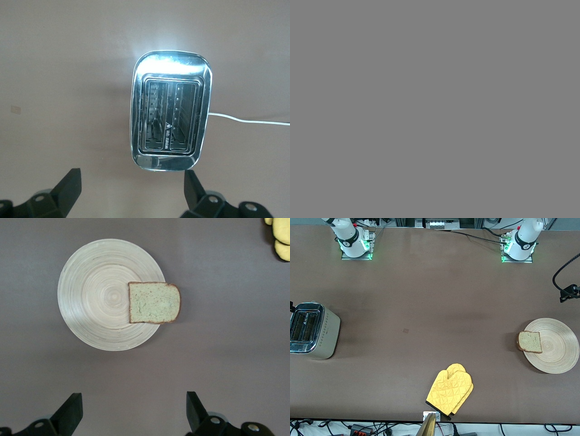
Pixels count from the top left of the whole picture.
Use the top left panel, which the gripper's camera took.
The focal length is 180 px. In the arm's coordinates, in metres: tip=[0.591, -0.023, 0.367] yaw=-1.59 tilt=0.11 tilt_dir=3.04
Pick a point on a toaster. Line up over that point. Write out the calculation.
Toaster: pixel (170, 115)
Where the gripper would land: (140, 118)
Gap right in the image ≈ 0.059 m
Gap up in the image ≈ 0.004 m
Image right, in the arm's axes = (cos(yaw), sin(yaw)) = (cos(-1.59), sin(-1.59)) = (-0.019, -1.000)
Image up, in the arm's axes = (-sin(yaw), cos(yaw)) = (1.000, -0.019)
Move = gap right * image right + gap up * image up = 0.059 * (-0.019, -1.000) + 0.004 * (1.000, -0.019) = (0.003, -0.059) m
Target = tip + move = (0.591, -0.023) + (0.003, -0.059) = (0.594, -0.082) m
Length of the move = sqrt(0.003^2 + (-0.059)^2) = 0.059 m
Lined up before the move (within 0.02 m)? 0.059 >= 0.02, so no
